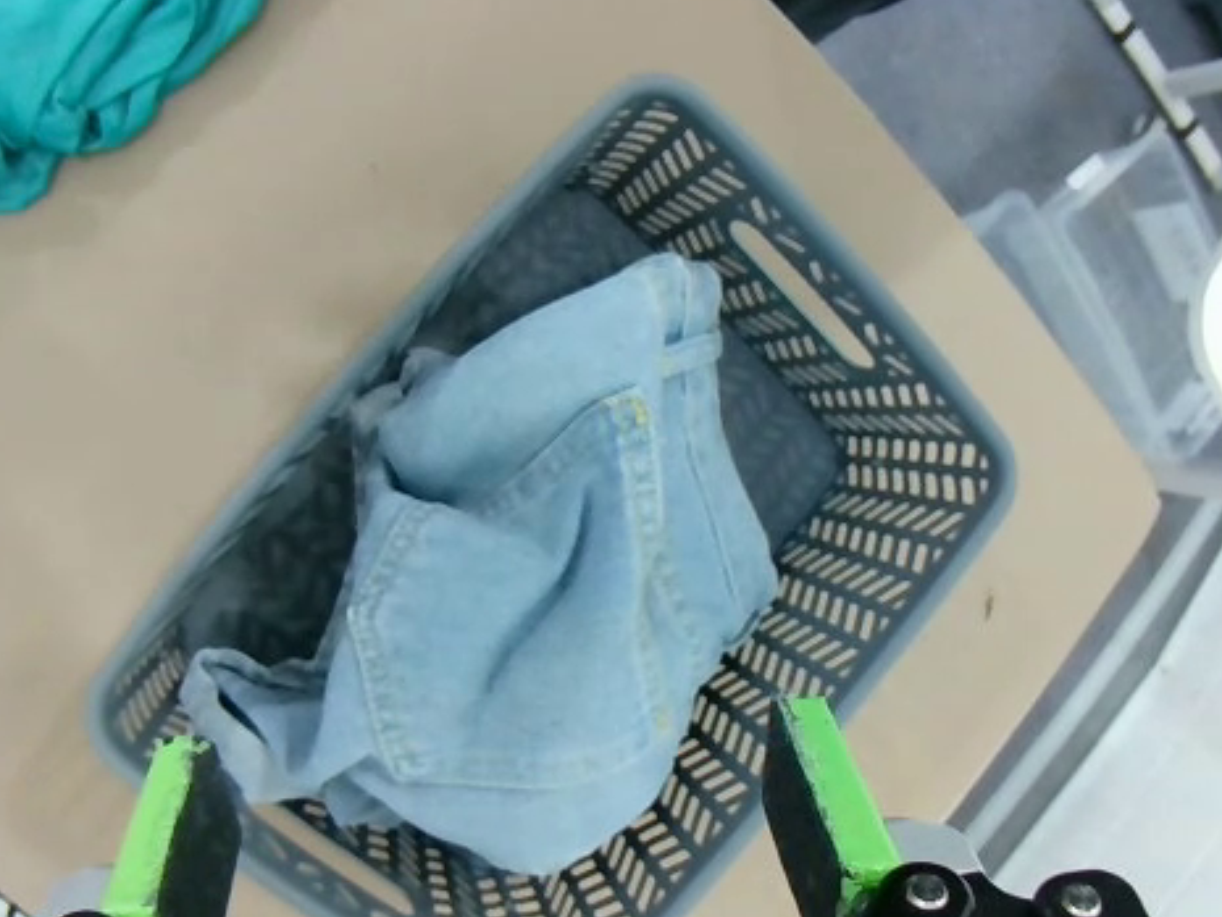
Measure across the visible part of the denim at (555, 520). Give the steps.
True size ≈ 26.4 cm
Opposite edges: (365, 821), (713, 273)
Size in the image = √((713 - 365)² + (821 - 273)²) = 649 px
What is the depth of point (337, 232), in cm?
38.6
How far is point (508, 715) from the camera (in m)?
0.303
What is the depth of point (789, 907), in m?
0.499
